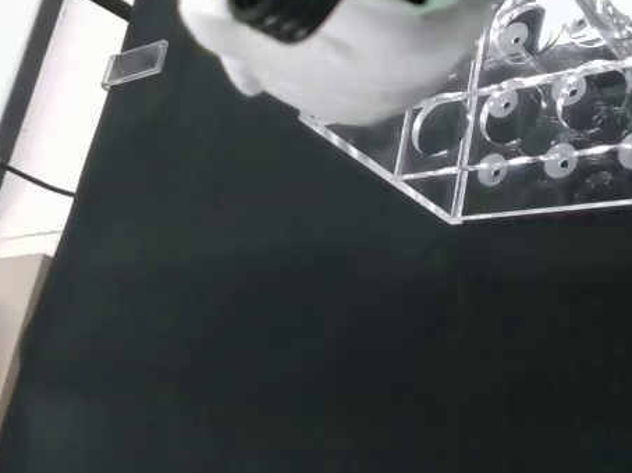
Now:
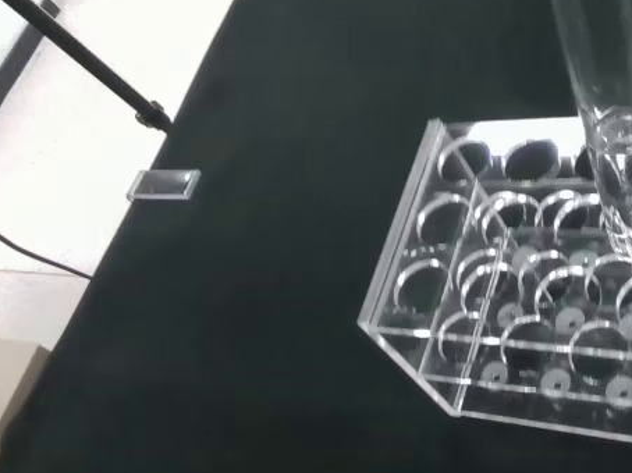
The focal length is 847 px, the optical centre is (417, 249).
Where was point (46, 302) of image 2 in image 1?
hidden
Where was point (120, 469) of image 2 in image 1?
[132, 355]
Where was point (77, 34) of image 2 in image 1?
out of view
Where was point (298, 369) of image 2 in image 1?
[289, 215]
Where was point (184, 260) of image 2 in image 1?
[163, 134]
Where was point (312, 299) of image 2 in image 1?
[293, 141]
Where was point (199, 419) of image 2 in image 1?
[200, 289]
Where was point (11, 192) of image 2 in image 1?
[66, 154]
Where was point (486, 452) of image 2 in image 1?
[493, 254]
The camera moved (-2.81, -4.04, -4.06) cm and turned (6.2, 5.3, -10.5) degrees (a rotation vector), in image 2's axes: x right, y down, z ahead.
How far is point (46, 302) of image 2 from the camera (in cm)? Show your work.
Match in image 1: hidden, so can't triangulate
Depth ≈ 170.1 cm
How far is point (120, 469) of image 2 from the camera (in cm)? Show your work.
Match in image 1: (132, 355)
Lens distortion: small
With the camera's turn undone = (132, 355) rotated by (-6.2, -5.3, 10.5) degrees = (12, 390)
Disparity in x = 12 - 120 = -108 px
Pixels from centre = 12 - 417 = -405 px
Depth = (focal length * move right - pixels from centre * move ahead) / disparity = (847 * (-2.81) - (-405) * (-4.06)) / (-108) = (-2380.07 - 1644.3) / (-108) = -4024.37 / (-108) = 37.3 cm
